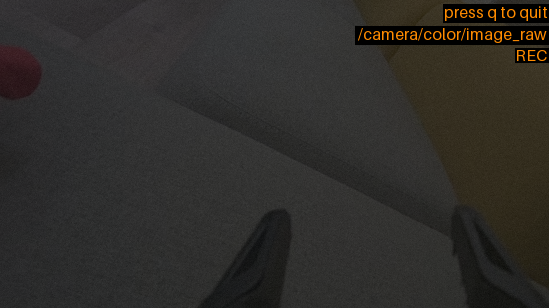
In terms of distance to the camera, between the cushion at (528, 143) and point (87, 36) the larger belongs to point (87, 36).
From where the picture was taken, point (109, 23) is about 139.7 cm away.
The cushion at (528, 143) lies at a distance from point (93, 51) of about 109.3 cm.
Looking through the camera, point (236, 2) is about 103.9 cm away.
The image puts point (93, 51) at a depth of 120.7 cm.
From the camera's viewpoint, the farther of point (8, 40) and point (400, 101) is point (400, 101).
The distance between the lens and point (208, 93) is 60.5 cm.
